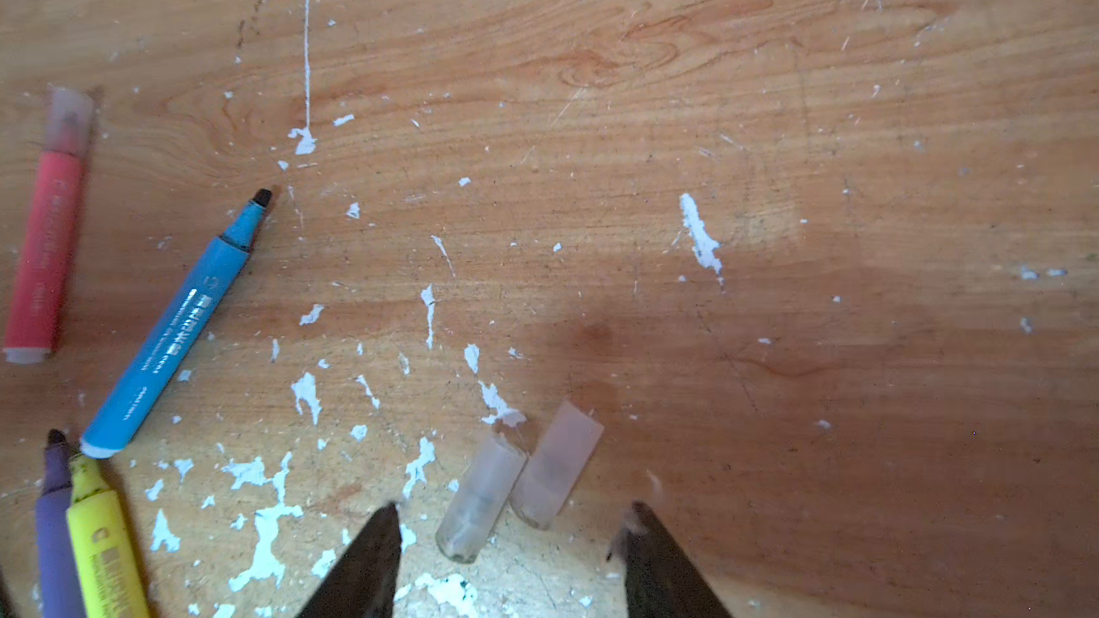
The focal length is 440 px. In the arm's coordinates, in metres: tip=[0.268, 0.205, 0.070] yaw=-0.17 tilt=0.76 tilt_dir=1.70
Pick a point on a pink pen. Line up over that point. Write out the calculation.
Pink pen: pixel (51, 222)
Spot straight below the gripper: (550, 482)
Offset right in the image ≈ -0.246 m
Offset up in the image ≈ 0.105 m
Image right, in the arm's axes = (cos(yaw), sin(yaw)) = (cos(-0.17), sin(-0.17)) = (0.986, -0.169)
Image up, in the arm's axes = (-sin(yaw), cos(yaw)) = (0.169, 0.986)
Move = offset right × image right + offset up × image up = -0.246 × (0.986, -0.169) + 0.105 × (0.169, 0.986) = (-0.225, 0.145) m
Goal = tip + move = (0.268, 0.205) + (-0.225, 0.145) = (0.043, 0.350) m
Distance to move = √((-0.225)² + 0.145²) = 0.268 m
Already lined up (within 0.02 m)? 0.268 ≥ 0.02, so no
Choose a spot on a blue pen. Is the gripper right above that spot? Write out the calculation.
Blue pen: pixel (137, 391)
Spot straight below the gripper: (550, 482)
Offset right in the image ≈ -0.171 m
Offset up in the image ≈ 0.027 m
Image right, in the arm's axes = (cos(yaw), sin(yaw)) = (cos(-0.17), sin(-0.17)) = (0.986, -0.169)
Image up, in the arm's axes = (-sin(yaw), cos(yaw)) = (0.169, 0.986)
Move = offset right × image right + offset up × image up = -0.171 × (0.986, -0.169) + 0.027 × (0.169, 0.986) = (-0.164, 0.056) m
Goal = tip + move = (0.268, 0.205) + (-0.164, 0.056) = (0.104, 0.261) m
Distance to move = √((-0.164)² + 0.056²) = 0.173 m
Lined up (within 0.02 m)? 0.173 ≥ 0.02, so no
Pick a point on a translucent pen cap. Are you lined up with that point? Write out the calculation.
Translucent pen cap: pixel (72, 105)
Spot straight below the gripper: (550, 482)
Offset right in the image ≈ -0.254 m
Offset up in the image ≈ 0.167 m
Image right, in the arm's axes = (cos(yaw), sin(yaw)) = (cos(-0.17), sin(-0.17)) = (0.986, -0.169)
Image up, in the arm's axes = (-sin(yaw), cos(yaw)) = (0.169, 0.986)
Move = offset right × image right + offset up × image up = -0.254 × (0.986, -0.169) + 0.167 × (0.169, 0.986) = (-0.222, 0.208) m
Goal = tip + move = (0.268, 0.205) + (-0.222, 0.208) = (0.046, 0.413) m
Distance to move = √((-0.222)² + 0.208²) = 0.304 m
Lined up (within 0.02 m)? 0.304 ≥ 0.02, so no
